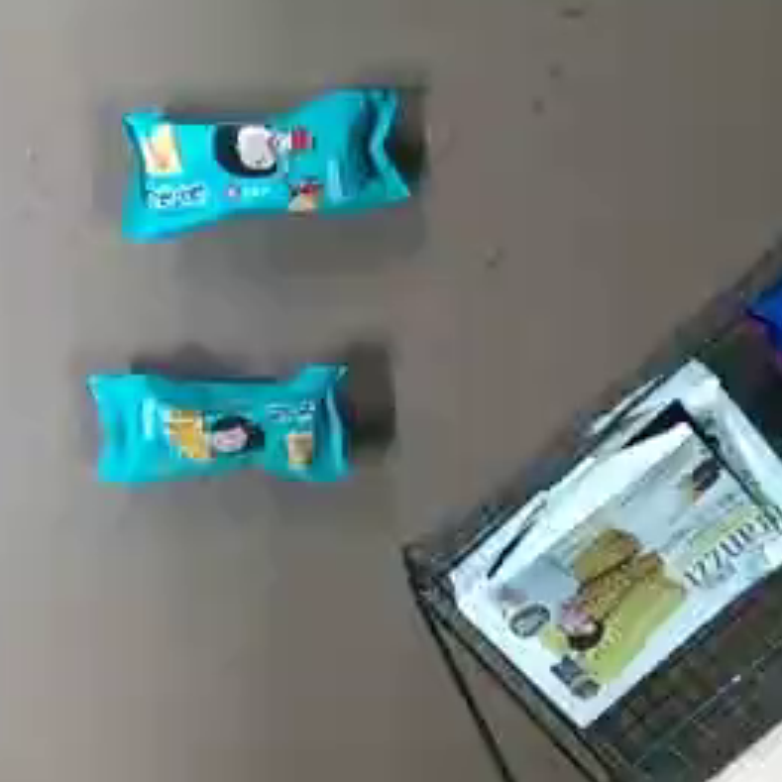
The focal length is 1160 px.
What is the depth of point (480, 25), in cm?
52.5
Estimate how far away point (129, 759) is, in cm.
62.5
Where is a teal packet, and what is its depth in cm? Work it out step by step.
Position in the image: (319, 156)
Edges: (132, 176), (386, 150)
Span in the image = √((386 - 132)² + (176 - 150)²) = 255 px
True span ≈ 11.3 cm
Distance from the camera = focal length × true span / span in the image = 1160 × 11.3 / 255 = 51.4 cm
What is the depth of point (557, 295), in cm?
55.9
